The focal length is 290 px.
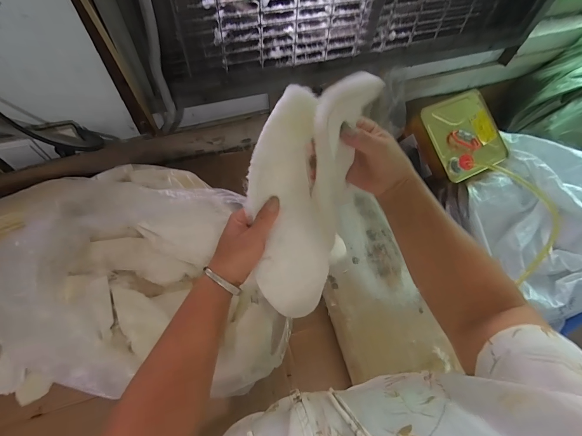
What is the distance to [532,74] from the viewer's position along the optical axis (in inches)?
44.76

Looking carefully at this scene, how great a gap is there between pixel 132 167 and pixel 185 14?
1.077 ft

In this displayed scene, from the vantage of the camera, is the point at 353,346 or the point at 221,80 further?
the point at 221,80

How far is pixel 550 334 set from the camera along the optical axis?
0.275m

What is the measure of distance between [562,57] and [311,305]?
136.9 cm

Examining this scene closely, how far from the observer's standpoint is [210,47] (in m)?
0.639

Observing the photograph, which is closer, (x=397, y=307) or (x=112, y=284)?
(x=112, y=284)

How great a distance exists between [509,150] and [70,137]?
1.198 meters

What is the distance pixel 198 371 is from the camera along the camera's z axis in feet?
1.023

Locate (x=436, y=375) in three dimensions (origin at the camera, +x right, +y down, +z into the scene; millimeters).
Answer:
(164, 177, 325)

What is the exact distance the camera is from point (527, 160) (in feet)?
2.601

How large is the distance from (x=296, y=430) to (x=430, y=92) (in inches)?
45.73

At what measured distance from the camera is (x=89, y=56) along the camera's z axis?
58.5 cm

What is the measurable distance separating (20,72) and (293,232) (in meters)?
0.660

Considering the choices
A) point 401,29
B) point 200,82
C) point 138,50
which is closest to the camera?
point 138,50

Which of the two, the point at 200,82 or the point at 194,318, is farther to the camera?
the point at 200,82

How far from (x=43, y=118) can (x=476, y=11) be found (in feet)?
3.803

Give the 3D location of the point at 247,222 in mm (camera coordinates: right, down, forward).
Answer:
(-55, 6, 360)

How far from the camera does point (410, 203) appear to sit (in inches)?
14.24

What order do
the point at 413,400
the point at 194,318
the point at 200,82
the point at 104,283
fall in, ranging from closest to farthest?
the point at 413,400 < the point at 194,318 < the point at 104,283 < the point at 200,82

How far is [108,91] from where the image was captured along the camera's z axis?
66.1cm

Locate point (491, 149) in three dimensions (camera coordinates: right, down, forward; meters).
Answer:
(0.604, -0.208, 0.867)

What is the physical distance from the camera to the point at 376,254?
70.5cm
